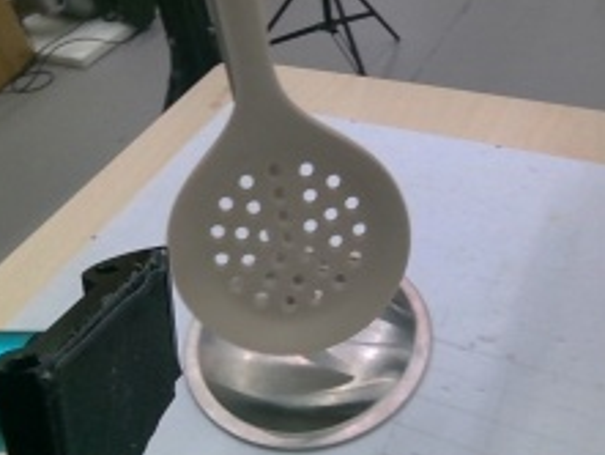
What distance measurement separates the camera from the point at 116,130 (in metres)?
1.806

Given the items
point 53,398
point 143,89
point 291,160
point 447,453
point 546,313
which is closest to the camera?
point 53,398

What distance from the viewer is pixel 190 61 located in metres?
1.403

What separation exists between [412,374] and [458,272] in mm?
85

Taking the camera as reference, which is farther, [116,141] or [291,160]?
[116,141]

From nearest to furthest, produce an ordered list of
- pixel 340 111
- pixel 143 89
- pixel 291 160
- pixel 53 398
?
pixel 53 398 → pixel 291 160 → pixel 340 111 → pixel 143 89

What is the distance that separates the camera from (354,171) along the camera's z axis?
0.250 metres

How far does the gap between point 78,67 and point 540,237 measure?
205.4cm

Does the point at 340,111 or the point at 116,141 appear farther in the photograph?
the point at 116,141

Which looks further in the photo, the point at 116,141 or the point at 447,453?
the point at 116,141

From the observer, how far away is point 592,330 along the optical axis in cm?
33.4

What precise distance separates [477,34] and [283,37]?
0.643 m

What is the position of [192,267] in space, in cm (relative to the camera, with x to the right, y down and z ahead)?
(-4.6, 1.7, 25.9)

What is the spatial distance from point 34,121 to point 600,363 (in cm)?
190.8

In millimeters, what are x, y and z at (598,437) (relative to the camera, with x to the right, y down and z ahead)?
(151, 107, 288)

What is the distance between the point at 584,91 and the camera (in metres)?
1.651

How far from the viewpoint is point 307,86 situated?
60.0cm

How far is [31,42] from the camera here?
2.247 meters

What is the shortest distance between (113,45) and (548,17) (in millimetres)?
1528

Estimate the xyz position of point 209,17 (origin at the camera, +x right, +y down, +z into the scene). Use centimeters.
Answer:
(-20.5, -46.7, 136.6)

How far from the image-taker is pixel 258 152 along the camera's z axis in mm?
247

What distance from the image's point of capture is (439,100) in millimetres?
558

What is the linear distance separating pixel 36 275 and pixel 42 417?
418mm
